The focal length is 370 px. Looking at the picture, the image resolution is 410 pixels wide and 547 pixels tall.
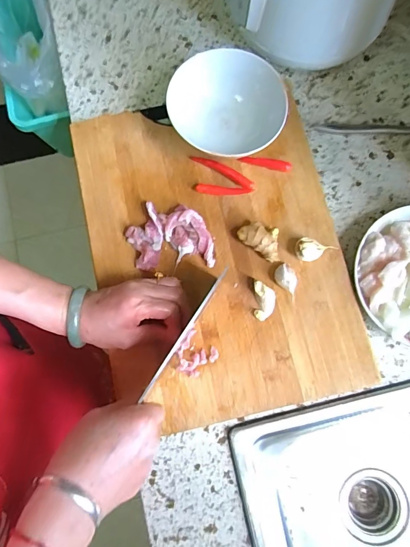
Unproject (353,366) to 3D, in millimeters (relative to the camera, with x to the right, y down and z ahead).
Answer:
(166, 104, 413)

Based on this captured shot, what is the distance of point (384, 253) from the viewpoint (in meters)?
0.428

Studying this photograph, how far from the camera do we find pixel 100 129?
18.85 inches

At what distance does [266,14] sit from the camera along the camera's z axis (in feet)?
1.453

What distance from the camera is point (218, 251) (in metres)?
0.444

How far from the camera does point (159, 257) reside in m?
0.440

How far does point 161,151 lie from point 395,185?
1.003 ft

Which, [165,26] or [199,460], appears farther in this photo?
[165,26]

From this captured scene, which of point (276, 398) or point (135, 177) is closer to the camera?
point (276, 398)

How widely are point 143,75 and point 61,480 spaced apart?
1.606 ft

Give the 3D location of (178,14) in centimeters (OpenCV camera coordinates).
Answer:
(-3.8, -37.1, 52.8)

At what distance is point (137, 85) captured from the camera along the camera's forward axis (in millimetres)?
510

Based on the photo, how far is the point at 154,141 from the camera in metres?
0.473

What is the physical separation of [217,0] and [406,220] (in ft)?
1.349

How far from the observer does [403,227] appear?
0.437 meters

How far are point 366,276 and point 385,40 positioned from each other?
35.0cm

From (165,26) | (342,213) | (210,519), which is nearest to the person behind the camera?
(210,519)

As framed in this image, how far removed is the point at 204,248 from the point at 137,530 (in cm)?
104.5

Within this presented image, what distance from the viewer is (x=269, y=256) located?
16.78 inches

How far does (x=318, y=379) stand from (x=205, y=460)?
15.7cm

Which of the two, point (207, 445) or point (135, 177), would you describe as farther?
point (135, 177)

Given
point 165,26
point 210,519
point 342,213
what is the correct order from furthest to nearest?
point 165,26, point 342,213, point 210,519

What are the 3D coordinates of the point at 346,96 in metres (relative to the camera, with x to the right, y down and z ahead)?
(0.194, -0.242, 0.506)
